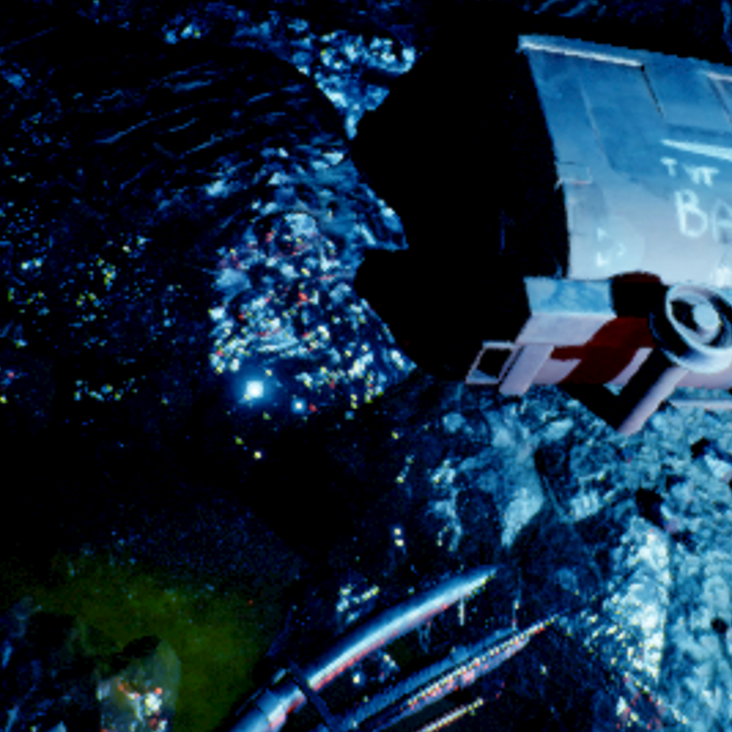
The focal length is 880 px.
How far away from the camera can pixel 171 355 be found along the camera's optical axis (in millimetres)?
2689

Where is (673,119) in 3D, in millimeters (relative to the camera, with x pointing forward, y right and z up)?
(3005, 1126, 901)

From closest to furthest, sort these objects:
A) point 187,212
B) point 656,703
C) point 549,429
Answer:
point 656,703, point 187,212, point 549,429

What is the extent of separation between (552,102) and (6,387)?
1.83 meters

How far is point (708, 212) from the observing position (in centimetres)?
279

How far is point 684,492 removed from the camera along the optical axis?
288 centimetres

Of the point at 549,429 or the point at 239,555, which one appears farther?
the point at 549,429

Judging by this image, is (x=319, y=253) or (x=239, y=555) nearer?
(x=239, y=555)

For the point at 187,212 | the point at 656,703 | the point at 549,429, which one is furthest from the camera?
the point at 549,429

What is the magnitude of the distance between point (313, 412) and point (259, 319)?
32cm

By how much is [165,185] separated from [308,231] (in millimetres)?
440

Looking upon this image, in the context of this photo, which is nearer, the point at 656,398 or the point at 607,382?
the point at 656,398

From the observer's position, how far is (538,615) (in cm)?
257

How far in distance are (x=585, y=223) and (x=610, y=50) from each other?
3.07 ft

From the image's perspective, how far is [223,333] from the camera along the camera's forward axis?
2714 mm

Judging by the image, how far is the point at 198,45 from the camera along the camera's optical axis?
3.05m

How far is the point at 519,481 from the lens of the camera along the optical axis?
282 centimetres

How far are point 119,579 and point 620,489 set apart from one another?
1452 millimetres

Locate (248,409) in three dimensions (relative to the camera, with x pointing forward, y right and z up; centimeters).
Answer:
(271, -32, -10)

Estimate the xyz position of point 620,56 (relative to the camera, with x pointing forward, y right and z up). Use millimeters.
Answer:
(3137, 975, 1191)

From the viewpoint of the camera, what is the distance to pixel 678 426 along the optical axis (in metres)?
3.07

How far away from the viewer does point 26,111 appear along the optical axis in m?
2.82

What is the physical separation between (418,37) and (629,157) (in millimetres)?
1027
